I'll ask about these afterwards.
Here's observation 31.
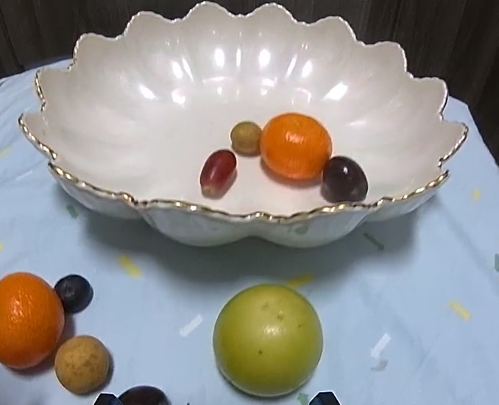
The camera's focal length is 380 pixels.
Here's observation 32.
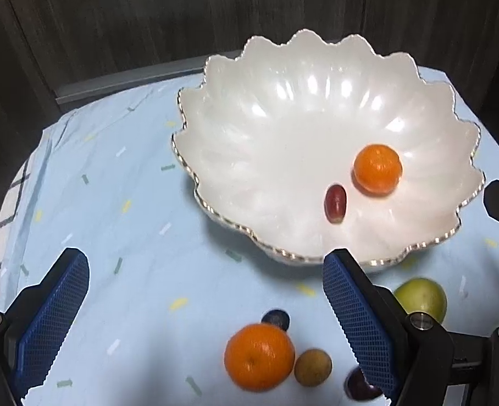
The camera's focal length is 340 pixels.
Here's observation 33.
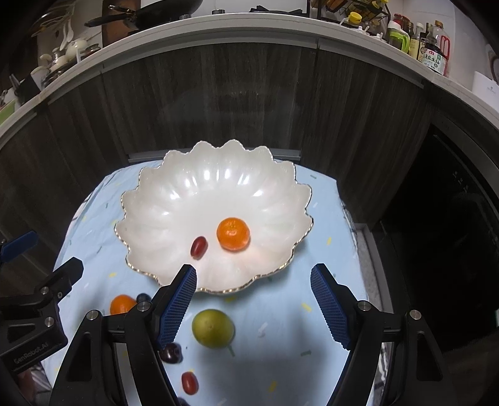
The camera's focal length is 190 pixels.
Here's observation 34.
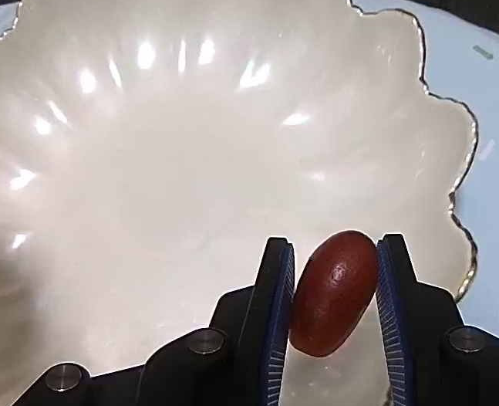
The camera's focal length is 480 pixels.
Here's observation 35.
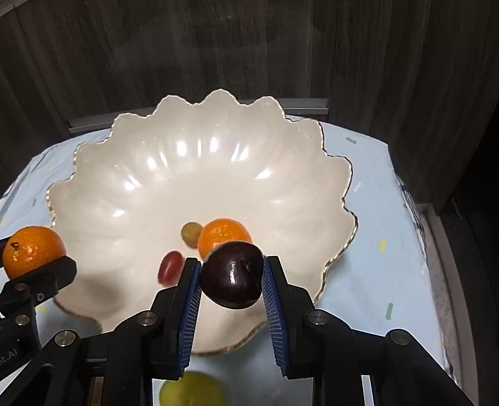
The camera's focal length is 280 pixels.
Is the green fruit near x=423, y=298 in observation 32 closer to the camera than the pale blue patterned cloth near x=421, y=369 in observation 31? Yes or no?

No

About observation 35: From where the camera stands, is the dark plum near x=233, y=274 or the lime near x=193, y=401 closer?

The dark plum

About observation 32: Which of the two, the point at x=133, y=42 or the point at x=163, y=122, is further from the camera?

The point at x=133, y=42

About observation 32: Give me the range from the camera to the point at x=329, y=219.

11.4 inches

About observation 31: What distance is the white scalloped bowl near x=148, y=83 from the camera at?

12.2 inches

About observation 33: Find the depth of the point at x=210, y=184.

14.2 inches

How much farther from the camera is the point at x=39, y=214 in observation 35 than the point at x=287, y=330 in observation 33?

3.9 inches

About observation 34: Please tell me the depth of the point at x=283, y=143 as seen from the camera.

10.0 inches

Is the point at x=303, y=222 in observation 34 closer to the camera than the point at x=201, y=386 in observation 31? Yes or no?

No

